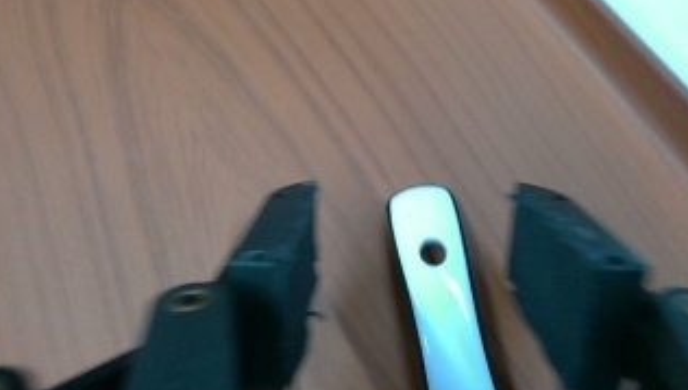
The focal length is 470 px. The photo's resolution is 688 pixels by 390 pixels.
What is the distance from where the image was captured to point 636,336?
6.8 centimetres

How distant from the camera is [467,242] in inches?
4.69

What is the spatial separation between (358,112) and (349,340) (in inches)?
2.47

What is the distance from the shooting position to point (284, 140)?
0.447 feet

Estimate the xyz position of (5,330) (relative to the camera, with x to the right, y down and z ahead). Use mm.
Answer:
(-88, 35, 127)

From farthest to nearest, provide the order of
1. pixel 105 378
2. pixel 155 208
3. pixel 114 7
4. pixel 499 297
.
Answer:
1. pixel 114 7
2. pixel 155 208
3. pixel 499 297
4. pixel 105 378

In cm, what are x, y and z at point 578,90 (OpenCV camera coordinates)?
(6.6, -3.0, 13.0)

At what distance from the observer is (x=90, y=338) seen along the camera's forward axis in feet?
0.406

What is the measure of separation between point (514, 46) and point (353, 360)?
99 millimetres

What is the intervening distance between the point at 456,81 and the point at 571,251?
0.252 ft

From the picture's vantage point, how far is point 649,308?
6.6 cm

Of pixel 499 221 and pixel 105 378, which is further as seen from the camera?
pixel 499 221

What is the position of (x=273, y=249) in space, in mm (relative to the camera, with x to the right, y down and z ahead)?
(-10, 8, 71)

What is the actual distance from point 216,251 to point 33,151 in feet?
0.225

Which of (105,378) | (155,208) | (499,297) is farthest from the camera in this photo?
(155,208)

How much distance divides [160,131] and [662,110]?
0.141 m

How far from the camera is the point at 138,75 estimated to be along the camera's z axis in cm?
15.1

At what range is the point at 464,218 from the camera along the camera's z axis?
0.398 ft

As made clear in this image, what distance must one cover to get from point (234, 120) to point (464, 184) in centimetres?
6.9

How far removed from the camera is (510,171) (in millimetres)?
124

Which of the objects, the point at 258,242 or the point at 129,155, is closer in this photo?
the point at 258,242

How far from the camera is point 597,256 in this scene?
6.8 cm
